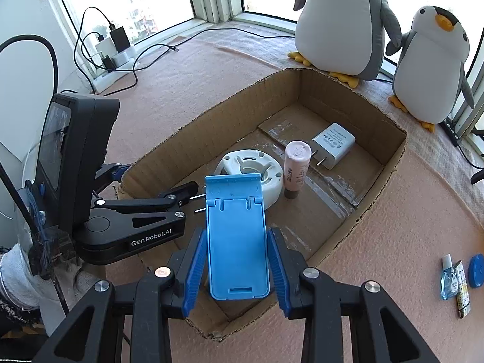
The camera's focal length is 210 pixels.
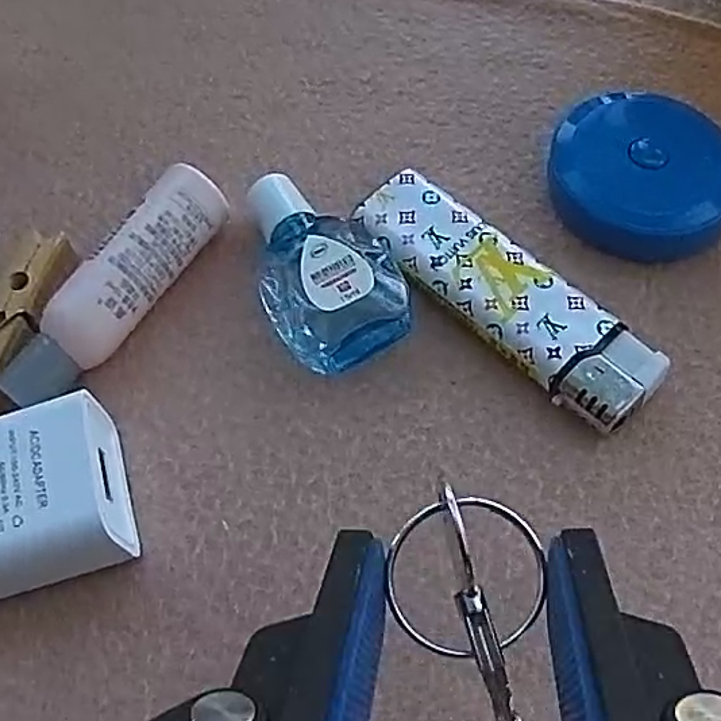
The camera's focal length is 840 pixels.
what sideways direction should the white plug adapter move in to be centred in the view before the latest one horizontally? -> left
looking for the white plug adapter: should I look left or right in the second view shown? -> left
